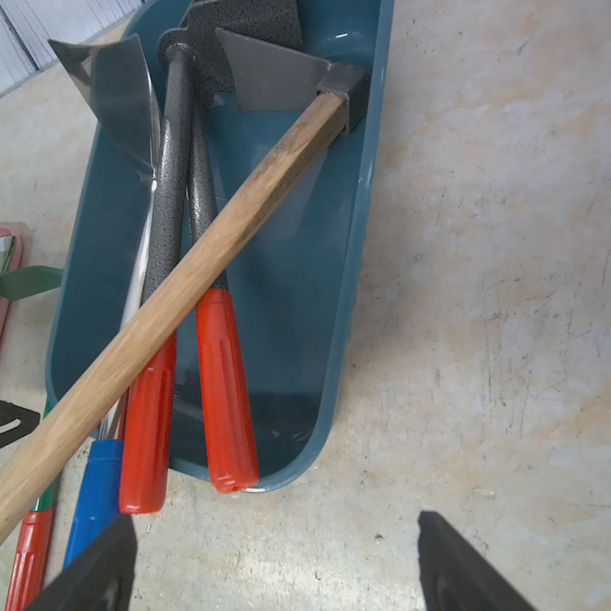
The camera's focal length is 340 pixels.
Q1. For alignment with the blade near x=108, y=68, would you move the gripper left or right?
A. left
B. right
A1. A

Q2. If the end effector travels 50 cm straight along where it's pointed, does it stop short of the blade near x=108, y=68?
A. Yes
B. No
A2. B

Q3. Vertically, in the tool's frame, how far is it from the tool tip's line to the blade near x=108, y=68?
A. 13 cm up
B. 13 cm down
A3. A

